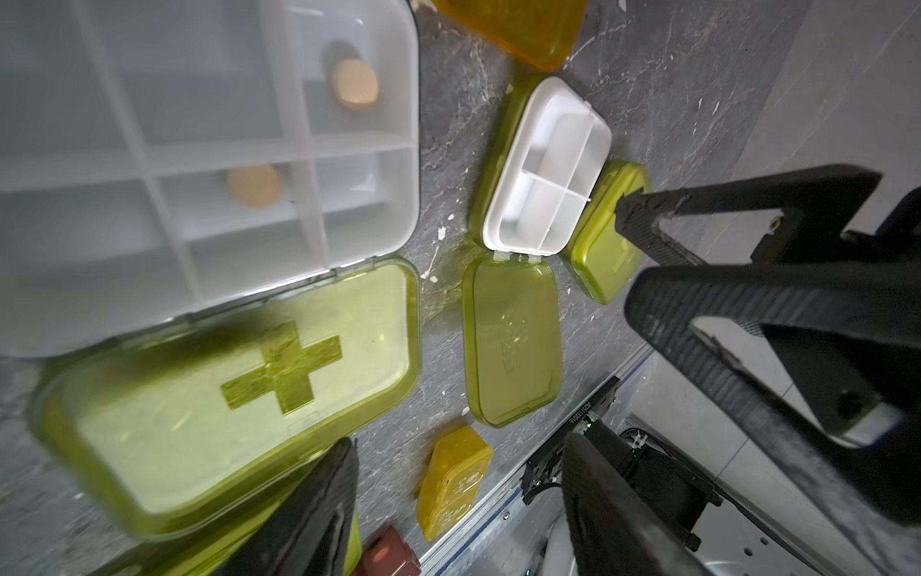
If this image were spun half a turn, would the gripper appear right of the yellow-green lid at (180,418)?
no
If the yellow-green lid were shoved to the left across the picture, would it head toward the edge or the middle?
the edge
